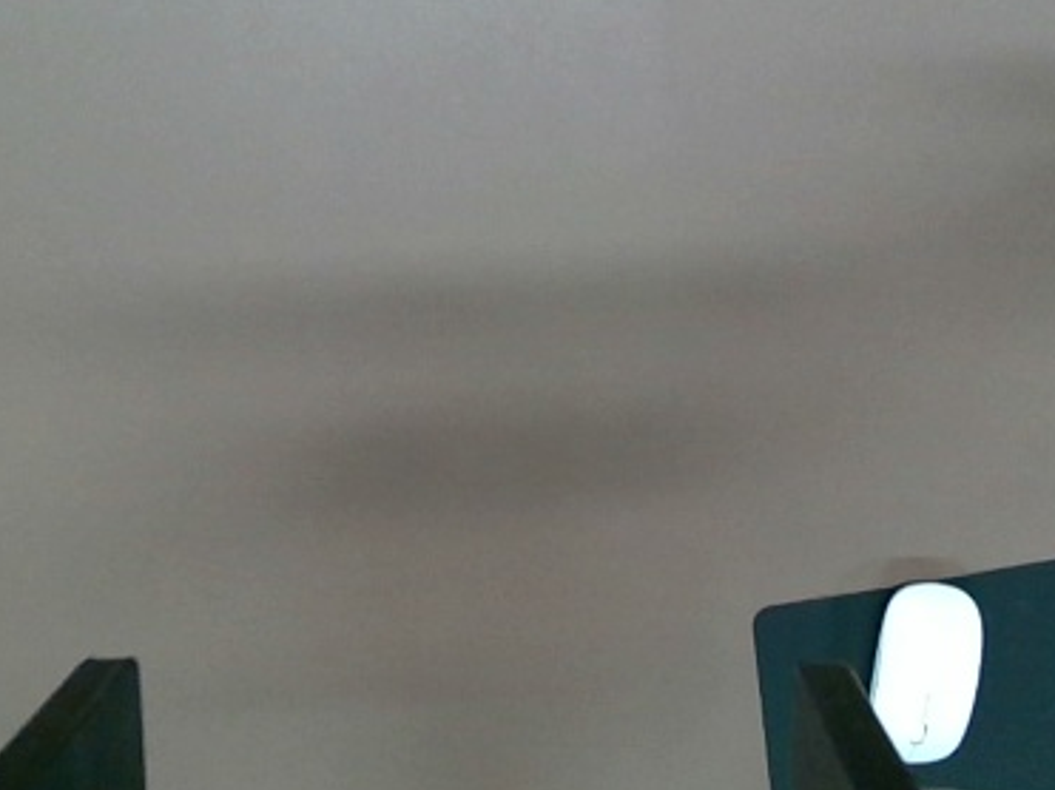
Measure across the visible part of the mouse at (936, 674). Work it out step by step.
Physical size ≈ 6.4 cm
Edges: (874, 664), (980, 682)
Apparent size = √((980 − 874)² + (682 − 664)²) = 108 px
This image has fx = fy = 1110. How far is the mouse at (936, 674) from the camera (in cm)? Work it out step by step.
Distance = focal length × physical size ÷ apparent size = 1110 × 6.4 ÷ 108 = 65.8 cm
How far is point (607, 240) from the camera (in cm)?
58.0
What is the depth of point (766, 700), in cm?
63.7
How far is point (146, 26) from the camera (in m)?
0.547
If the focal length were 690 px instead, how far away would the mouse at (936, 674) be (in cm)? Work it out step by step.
Distance = focal length × physical size ÷ apparent size = 690 × 6.4 ÷ 108 = 40.9 cm
